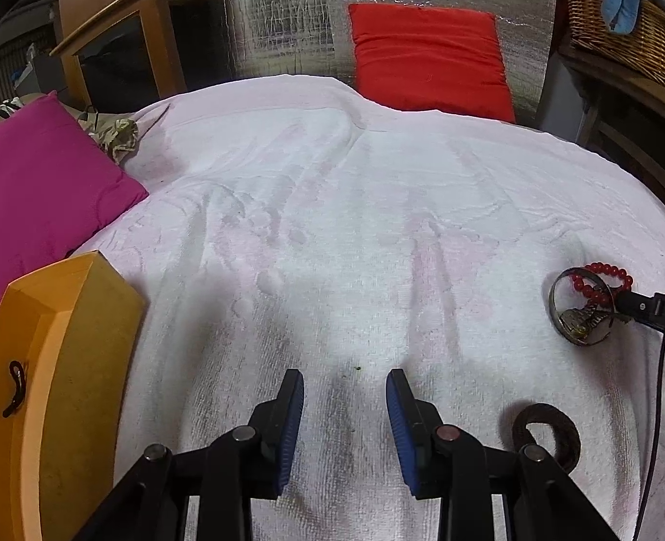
Operator: How far into the scene is pixel (135, 477), counting from the camera (centimeters)?
Robot: roughly 5.0 centimeters
Operator: From where this photo was taken, how far away is pixel (477, 138) (centimeters)?
Robot: roughly 38.7 centimeters
Operator: So how far away from us is pixel (335, 126) in this picture (centimeters)?
Robot: roughly 38.9 centimeters
Operator: camera-to-pixel (455, 90) minus camera-to-pixel (548, 337) (centimeters)?
Robot: roughly 39.9 centimeters
Operator: i need the depth for pixel (414, 476)
Report lengths in centimeters.
Robot: roughly 6.5 centimeters
Operator: How much distance separates the camera from pixel (183, 356) (centimeters)?
Robot: roughly 17.2 centimeters
Operator: What distance is there between pixel (135, 477) and pixel (414, 476) (centimeters)?
Robot: roughly 7.6 centimeters
